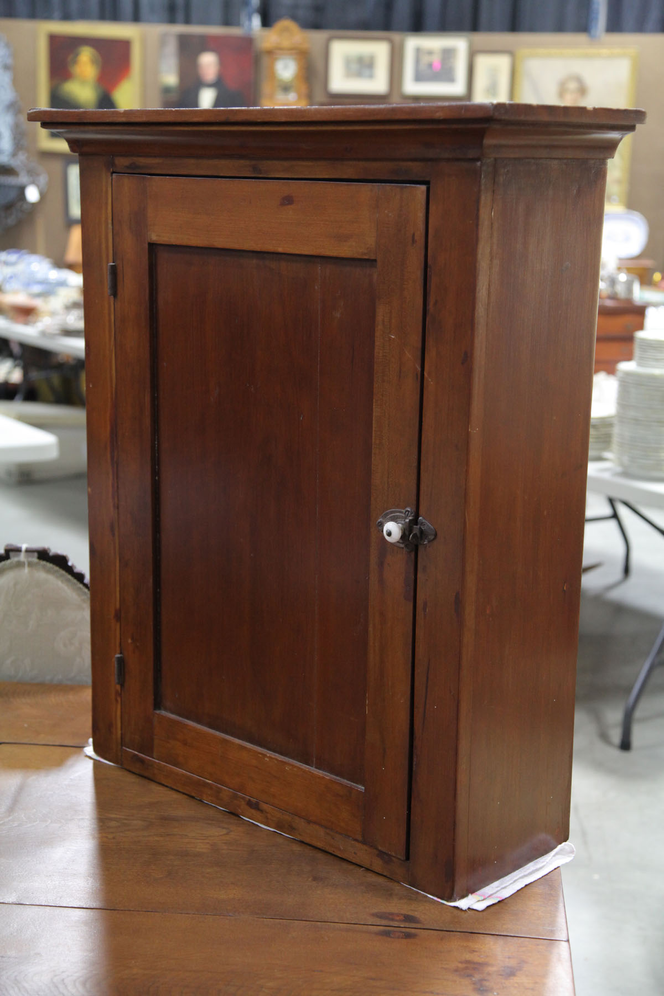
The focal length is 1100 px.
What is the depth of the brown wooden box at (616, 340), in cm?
555.9
